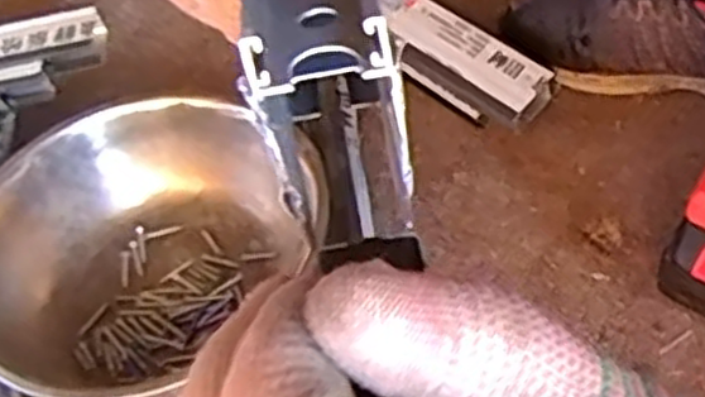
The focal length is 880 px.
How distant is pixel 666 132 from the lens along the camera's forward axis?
66.4 centimetres

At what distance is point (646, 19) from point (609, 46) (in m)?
0.036

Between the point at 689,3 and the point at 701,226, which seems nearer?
the point at 701,226

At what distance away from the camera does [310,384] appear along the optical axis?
0.136 m

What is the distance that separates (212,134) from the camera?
2.093 ft

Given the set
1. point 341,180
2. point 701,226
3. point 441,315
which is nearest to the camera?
point 441,315

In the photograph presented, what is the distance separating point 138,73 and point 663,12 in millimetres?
428

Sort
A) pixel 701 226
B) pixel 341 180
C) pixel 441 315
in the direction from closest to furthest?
1. pixel 441 315
2. pixel 701 226
3. pixel 341 180

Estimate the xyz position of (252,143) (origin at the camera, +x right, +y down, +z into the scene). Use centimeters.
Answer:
(-7.0, -3.8, 63.9)

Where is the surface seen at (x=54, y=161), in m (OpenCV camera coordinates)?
(-0.203, -0.025, 0.631)

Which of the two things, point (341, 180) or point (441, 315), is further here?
point (341, 180)

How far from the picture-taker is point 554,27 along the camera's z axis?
69.4 cm

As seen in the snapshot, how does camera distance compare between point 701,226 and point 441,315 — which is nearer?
point 441,315

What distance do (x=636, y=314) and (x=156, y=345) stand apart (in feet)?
1.048

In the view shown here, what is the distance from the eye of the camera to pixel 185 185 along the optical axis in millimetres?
654

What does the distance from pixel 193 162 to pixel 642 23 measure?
0.343 m

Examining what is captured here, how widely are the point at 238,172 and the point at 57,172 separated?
122 millimetres

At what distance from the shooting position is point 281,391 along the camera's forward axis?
135 mm

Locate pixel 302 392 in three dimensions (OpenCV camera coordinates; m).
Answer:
(-0.007, 0.030, 0.133)

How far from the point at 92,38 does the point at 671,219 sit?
0.437 m

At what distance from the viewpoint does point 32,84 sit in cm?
66.2

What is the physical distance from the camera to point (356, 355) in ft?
0.454

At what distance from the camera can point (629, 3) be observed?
655 mm
